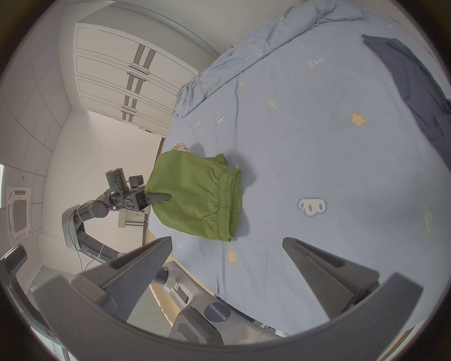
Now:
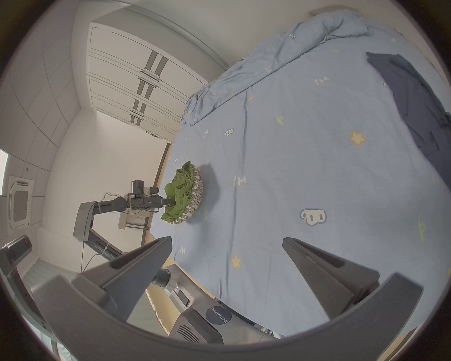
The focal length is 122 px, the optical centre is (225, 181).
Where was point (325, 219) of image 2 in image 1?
[325, 209]
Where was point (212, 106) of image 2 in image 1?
[203, 95]
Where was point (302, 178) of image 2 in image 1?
[299, 164]
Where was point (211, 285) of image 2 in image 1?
[209, 281]
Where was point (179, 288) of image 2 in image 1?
[178, 285]
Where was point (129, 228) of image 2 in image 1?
[129, 226]
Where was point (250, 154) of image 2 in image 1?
[242, 141]
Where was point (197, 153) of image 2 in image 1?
[190, 145]
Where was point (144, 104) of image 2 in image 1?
[134, 99]
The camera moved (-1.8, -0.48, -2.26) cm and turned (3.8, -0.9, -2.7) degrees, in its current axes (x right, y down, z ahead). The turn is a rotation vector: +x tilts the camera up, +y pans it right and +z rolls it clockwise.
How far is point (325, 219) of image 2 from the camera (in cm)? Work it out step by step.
Match in image 1: (325, 209)
Lens distortion: too large to triangulate
Estimated depth ≈ 19.0 cm
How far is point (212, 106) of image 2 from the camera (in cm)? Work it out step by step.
Match in image 1: (203, 95)
Lens distortion: too large to triangulate
Estimated depth ≈ 70.6 cm
